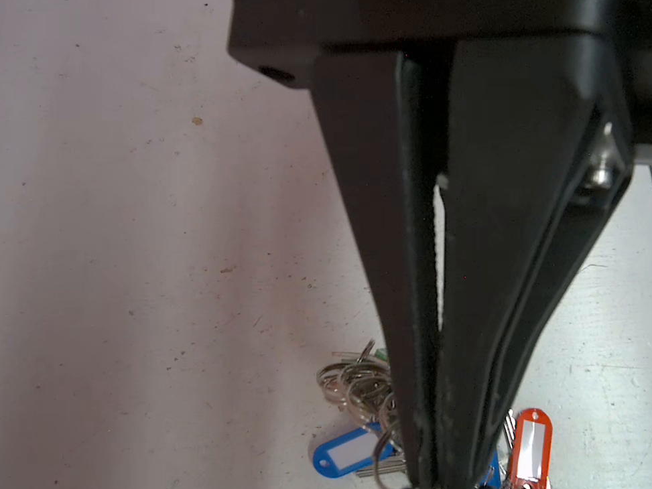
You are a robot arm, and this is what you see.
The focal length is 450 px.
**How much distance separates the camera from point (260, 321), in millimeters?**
305 mm

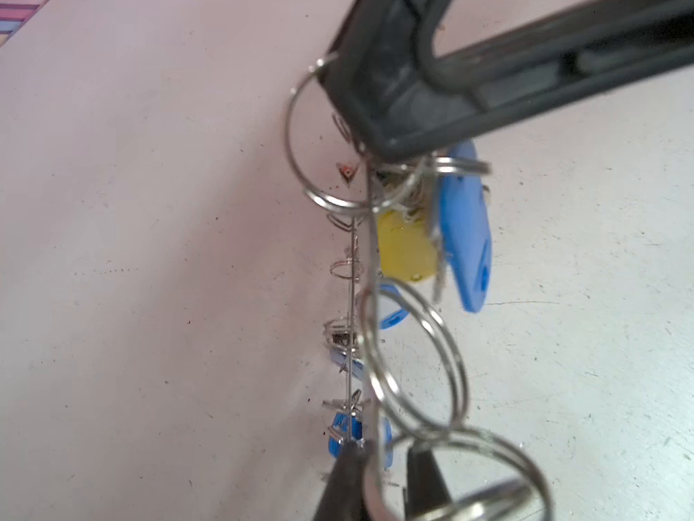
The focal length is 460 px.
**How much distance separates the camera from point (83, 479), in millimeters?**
307 mm

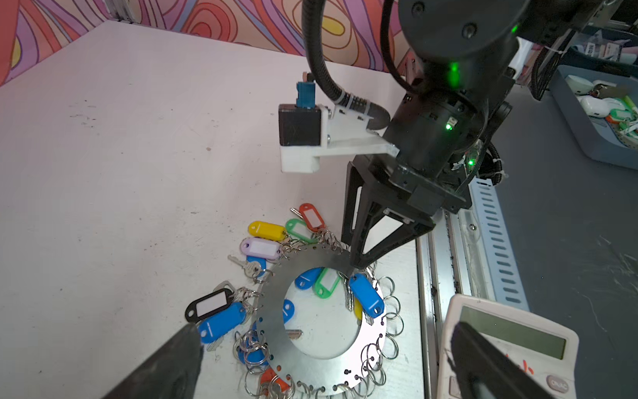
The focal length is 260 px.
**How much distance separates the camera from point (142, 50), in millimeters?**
551 mm

